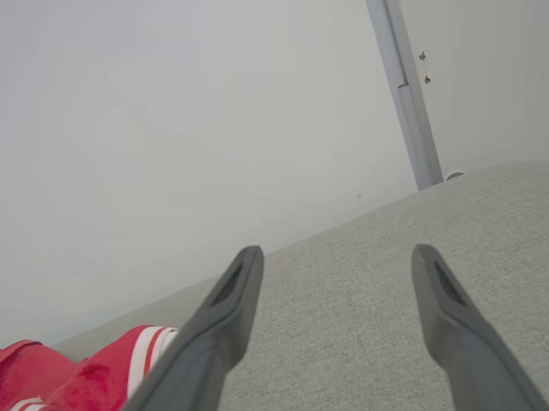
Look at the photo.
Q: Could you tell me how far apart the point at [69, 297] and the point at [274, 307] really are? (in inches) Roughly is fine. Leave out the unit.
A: 17
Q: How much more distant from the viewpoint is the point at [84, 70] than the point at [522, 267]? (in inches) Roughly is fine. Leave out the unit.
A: 10
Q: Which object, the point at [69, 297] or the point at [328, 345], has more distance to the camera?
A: point at [69, 297]
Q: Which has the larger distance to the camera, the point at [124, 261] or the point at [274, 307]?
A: point at [124, 261]
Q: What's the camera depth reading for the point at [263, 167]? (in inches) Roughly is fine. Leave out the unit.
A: 22
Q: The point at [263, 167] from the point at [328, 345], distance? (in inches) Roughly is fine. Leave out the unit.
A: 13
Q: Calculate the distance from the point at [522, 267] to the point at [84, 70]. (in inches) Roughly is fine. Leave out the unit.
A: 22
